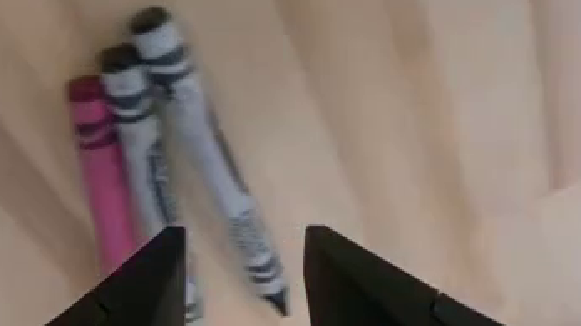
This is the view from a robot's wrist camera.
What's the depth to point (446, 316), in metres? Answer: 0.072 metres
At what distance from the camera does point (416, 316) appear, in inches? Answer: 2.8 inches
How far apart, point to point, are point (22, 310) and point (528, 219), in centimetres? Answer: 14.1 centimetres
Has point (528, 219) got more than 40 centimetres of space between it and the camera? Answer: no
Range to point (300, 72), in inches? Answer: 4.8 inches
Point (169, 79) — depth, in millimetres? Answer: 111 millimetres
